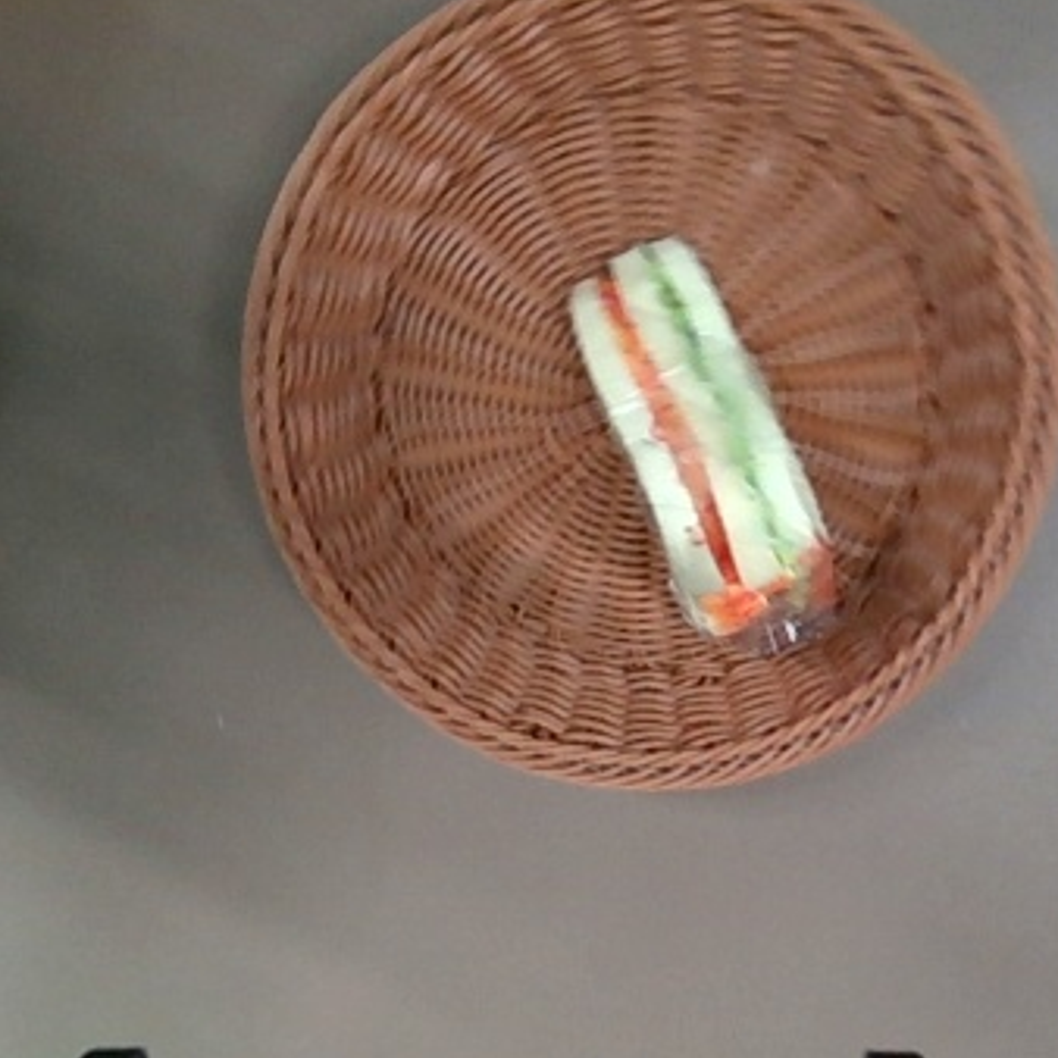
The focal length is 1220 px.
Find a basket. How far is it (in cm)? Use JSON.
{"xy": [411, 539], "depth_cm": 49.7}
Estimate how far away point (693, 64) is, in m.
0.42
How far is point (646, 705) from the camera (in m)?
0.49
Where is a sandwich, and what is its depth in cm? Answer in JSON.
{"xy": [699, 439], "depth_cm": 39.4}
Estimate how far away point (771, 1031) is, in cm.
56.0
